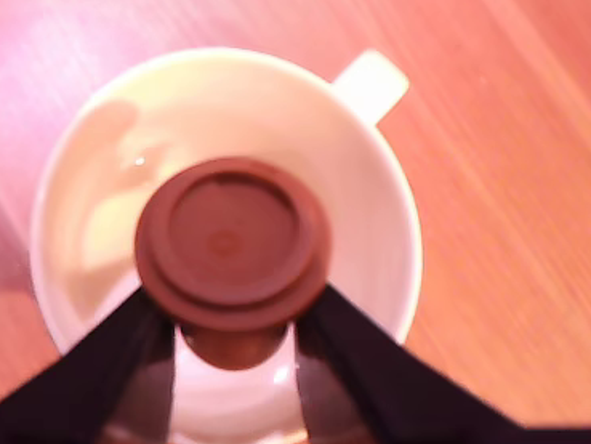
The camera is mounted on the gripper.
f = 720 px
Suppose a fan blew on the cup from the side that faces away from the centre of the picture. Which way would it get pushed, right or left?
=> right
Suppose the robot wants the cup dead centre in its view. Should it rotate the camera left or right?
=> left
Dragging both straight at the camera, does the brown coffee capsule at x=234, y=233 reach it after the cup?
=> no
